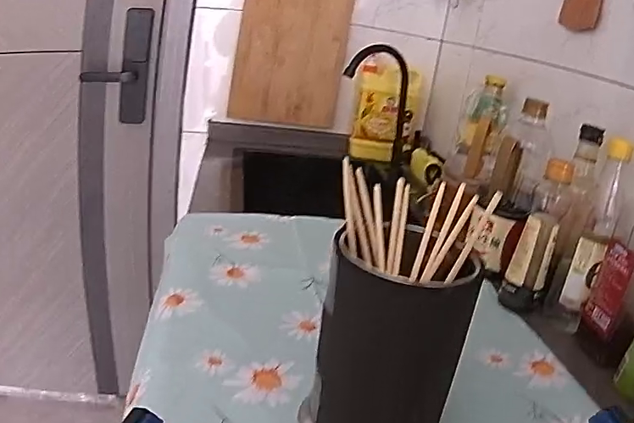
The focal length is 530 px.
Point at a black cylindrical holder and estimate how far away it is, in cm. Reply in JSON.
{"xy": [392, 336], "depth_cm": 33.0}
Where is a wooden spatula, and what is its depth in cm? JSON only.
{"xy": [581, 11], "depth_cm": 67.6}
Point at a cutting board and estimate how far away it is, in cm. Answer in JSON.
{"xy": [293, 23], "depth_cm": 109.0}
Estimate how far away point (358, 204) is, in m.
0.374
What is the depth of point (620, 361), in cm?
55.8
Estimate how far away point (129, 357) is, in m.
1.424
